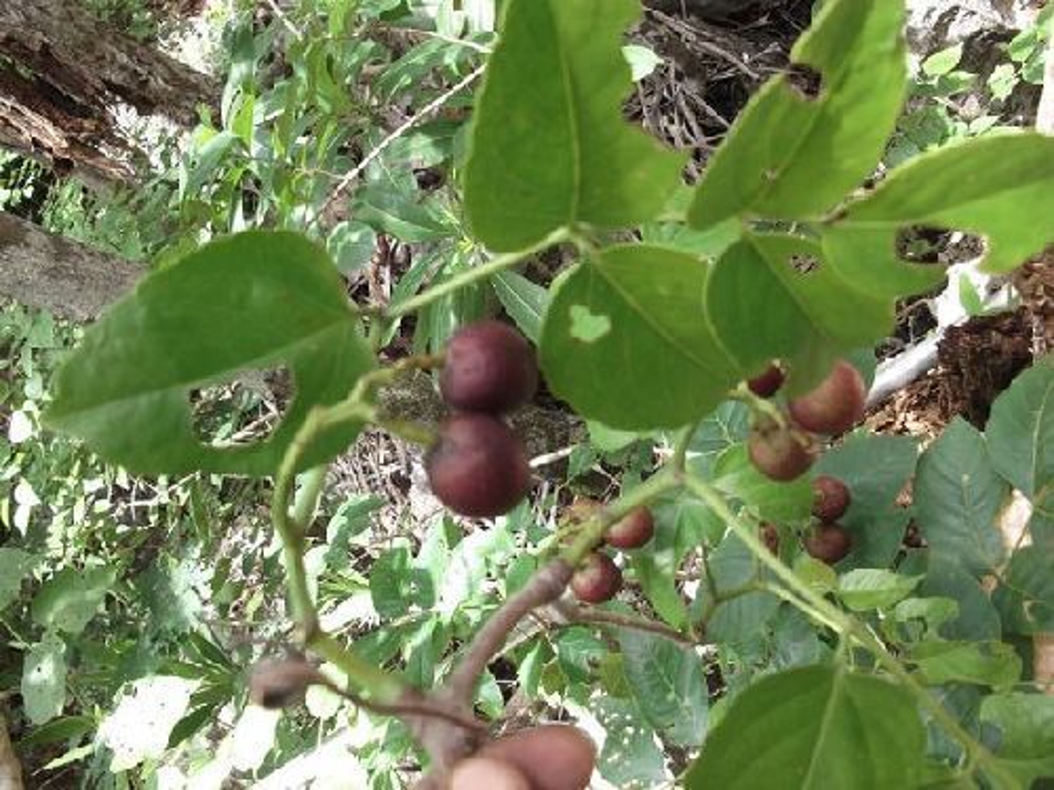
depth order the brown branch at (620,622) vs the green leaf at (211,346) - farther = The brown branch.
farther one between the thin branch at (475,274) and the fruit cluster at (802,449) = The fruit cluster.
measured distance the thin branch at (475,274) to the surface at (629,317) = 3.3 centimetres.
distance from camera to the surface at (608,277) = 32.4 centimetres.
